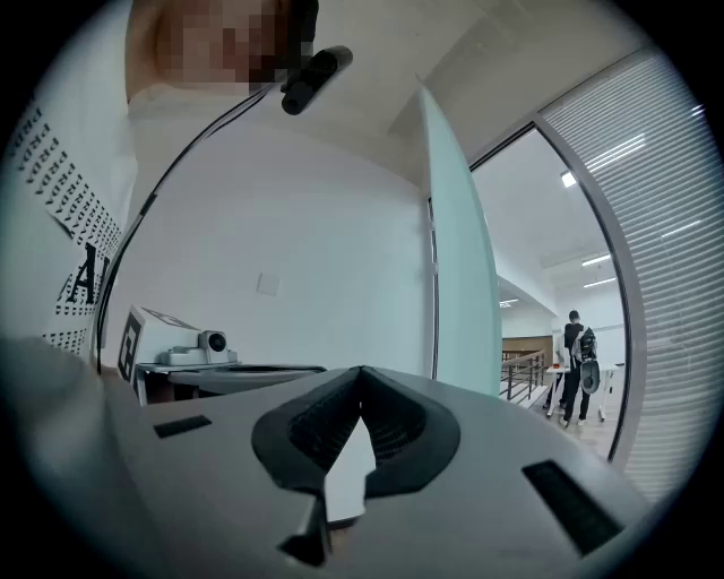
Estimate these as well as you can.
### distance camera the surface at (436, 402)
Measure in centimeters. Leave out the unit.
6.7

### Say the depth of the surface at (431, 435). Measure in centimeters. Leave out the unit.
4.9

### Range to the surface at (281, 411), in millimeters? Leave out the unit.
60

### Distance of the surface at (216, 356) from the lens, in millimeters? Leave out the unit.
124

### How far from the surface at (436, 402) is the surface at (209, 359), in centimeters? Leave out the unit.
18.2

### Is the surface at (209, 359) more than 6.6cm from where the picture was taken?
Yes.

